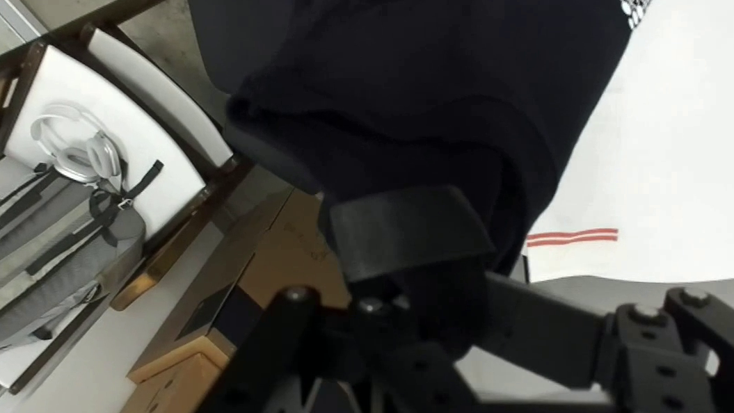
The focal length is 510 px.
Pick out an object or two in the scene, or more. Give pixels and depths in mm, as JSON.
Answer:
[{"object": "grey fabric backpack", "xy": [53, 243], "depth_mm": 1143}]

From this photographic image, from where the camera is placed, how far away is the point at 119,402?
145.8 centimetres

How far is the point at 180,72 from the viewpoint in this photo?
5.767 feet

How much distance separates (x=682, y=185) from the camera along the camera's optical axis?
76.9 cm

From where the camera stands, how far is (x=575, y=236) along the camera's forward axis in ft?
2.802

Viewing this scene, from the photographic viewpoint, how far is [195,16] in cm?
112.3

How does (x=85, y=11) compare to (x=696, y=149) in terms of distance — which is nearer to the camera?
(x=696, y=149)

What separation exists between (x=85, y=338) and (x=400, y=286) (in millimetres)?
1636

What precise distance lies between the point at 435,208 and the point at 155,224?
1.232 metres

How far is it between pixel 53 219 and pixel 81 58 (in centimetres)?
37.8

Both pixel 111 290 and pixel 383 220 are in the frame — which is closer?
pixel 383 220

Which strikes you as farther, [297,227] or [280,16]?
[297,227]

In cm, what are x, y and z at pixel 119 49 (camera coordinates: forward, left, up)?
(124.3, 60.1, 38.0)

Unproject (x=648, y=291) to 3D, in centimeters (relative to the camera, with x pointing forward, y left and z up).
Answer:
(91.1, -50.0, -15.2)

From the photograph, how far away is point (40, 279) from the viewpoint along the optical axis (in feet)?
3.626

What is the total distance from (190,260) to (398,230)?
5.913 ft

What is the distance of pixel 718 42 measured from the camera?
0.665m

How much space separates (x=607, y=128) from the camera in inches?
29.66
